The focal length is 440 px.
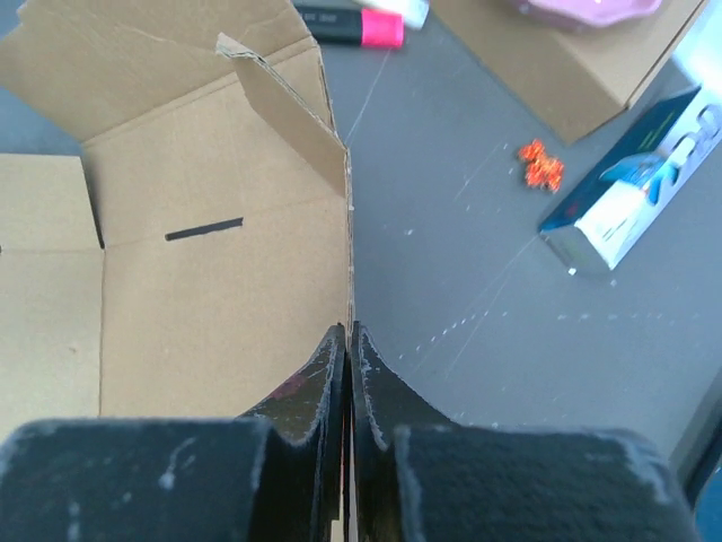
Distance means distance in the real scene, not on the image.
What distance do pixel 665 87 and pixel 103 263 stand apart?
503 millimetres

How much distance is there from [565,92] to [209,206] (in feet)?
0.936

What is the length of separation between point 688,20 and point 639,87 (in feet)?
0.276

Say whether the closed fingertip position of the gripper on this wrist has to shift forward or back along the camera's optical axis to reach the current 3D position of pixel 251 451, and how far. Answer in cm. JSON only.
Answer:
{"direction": "back", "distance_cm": 11.7}

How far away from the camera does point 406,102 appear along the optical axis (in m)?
0.347

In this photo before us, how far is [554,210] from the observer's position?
0.366 metres

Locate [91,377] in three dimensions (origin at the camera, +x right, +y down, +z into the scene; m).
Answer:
(-0.158, 0.060, 0.257)

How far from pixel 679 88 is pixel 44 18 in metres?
0.508

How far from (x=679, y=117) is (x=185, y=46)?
0.382m

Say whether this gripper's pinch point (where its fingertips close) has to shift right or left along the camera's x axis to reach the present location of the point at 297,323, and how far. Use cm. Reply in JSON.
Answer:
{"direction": "left", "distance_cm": 2.4}

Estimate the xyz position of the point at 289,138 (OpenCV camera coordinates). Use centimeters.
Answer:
(-3.1, -5.9, 19.1)

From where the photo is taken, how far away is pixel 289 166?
197mm

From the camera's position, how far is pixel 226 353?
21.2 centimetres

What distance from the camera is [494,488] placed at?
0.101 ft

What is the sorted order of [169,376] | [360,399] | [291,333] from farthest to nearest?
[169,376]
[291,333]
[360,399]

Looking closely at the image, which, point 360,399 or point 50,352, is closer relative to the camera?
point 360,399

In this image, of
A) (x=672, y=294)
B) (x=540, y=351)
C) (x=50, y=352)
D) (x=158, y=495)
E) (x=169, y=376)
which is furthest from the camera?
(x=672, y=294)

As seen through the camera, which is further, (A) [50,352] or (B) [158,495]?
(A) [50,352]

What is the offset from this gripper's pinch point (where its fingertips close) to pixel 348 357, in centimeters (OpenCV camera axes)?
(0.0, 0.1, -3.3)

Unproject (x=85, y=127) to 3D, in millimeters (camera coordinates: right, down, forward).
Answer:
(-161, -86, 256)

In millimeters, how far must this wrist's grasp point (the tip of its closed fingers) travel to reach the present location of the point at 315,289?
47

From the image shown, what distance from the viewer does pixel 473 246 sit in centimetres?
34.4

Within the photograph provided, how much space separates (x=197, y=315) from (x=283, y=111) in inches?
4.37

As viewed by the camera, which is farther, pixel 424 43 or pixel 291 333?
pixel 424 43

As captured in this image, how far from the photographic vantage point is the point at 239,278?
0.211 meters

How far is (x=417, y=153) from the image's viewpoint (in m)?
0.343

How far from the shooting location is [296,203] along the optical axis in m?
0.197
